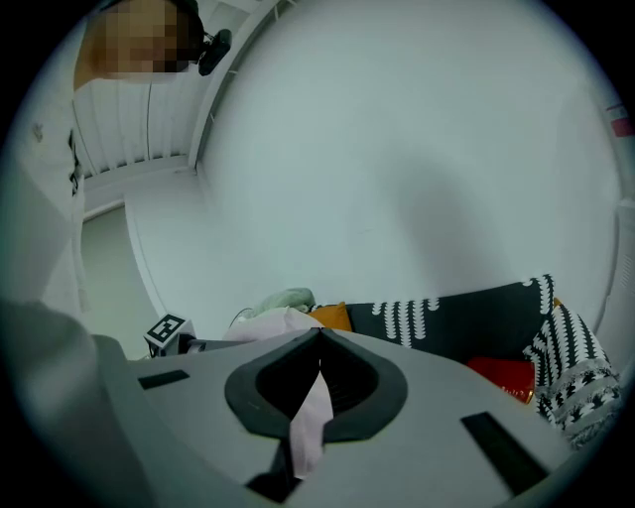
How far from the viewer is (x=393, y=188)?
516 mm

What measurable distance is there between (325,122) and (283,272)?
971 mm

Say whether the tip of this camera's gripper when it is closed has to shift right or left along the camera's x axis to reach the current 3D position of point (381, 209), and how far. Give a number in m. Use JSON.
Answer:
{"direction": "right", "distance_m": 0.263}

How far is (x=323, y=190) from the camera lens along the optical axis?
2.304 feet

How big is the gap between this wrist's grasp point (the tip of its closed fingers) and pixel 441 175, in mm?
609

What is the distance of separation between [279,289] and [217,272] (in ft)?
3.025

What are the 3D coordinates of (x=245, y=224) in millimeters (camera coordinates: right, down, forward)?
(-637, -256, 1221)

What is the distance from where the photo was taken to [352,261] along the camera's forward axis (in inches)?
28.83

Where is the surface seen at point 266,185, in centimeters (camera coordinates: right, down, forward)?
(-35.4, -46.8, 93.5)

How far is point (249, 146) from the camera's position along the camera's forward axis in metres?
0.925

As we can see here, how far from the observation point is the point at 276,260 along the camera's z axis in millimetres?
1106

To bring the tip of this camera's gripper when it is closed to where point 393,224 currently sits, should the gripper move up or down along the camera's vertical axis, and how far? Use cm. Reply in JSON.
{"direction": "up", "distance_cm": 17.1}

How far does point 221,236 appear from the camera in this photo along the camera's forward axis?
5.418 feet

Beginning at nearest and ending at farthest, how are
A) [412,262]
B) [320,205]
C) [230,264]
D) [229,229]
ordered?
[412,262]
[320,205]
[229,229]
[230,264]

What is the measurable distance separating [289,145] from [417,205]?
730 mm

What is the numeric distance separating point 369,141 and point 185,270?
1983 millimetres

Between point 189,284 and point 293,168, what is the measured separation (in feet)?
5.309

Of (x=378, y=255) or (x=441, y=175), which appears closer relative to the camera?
(x=441, y=175)

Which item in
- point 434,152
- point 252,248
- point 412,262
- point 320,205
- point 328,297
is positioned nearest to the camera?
point 434,152

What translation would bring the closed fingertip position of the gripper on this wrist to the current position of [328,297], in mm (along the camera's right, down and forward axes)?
(71, 219, 815)

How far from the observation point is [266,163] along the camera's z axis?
2.867ft

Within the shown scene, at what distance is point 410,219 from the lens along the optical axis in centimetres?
51.7

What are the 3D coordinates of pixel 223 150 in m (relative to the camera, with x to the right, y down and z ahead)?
(-0.927, -1.015, 1.149)

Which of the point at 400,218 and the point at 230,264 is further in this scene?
the point at 230,264

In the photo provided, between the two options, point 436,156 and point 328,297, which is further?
point 328,297

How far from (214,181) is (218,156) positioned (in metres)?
0.285

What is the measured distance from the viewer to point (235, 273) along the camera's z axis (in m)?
1.674
